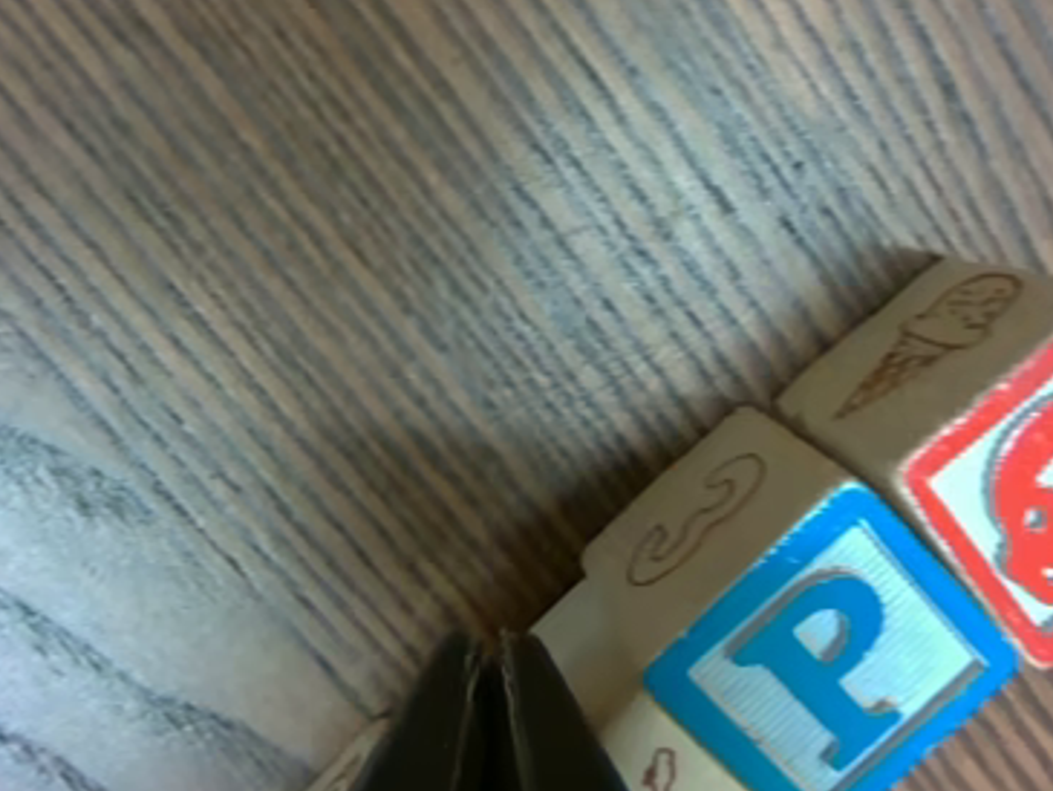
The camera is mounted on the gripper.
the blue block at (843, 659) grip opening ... 29 millimeters
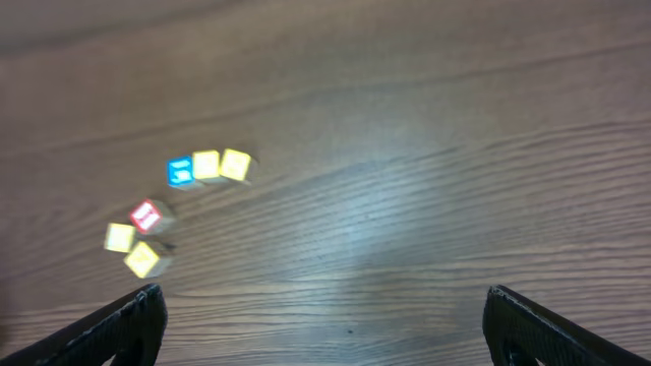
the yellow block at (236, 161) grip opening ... 31 millimeters
